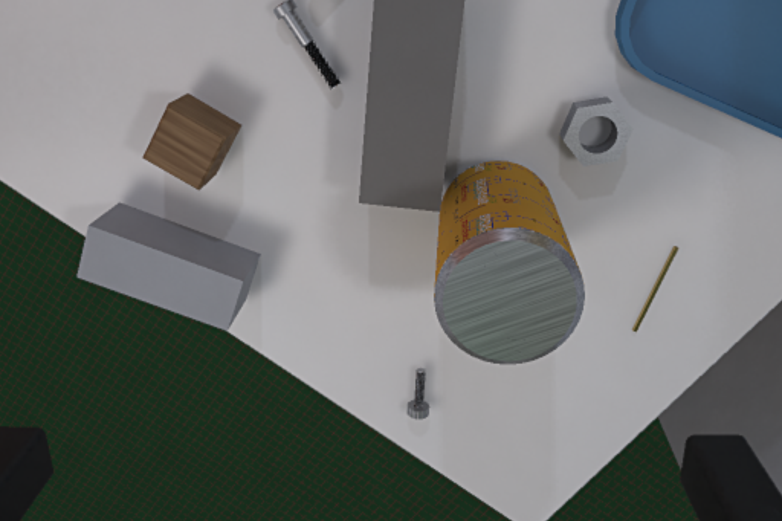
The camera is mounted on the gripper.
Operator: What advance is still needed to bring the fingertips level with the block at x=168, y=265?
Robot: 0.285 m
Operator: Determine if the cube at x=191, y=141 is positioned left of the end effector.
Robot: yes
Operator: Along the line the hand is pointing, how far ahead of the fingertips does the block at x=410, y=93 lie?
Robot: 0.278 m
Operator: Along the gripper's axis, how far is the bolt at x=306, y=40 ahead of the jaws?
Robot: 0.315 m
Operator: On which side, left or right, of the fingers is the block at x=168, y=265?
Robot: left
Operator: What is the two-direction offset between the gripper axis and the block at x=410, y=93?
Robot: right 0.003 m, up 0.010 m
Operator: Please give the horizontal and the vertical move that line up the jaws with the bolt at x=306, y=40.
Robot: left 0.054 m, up 0.031 m
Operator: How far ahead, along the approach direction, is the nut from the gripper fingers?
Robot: 0.306 m
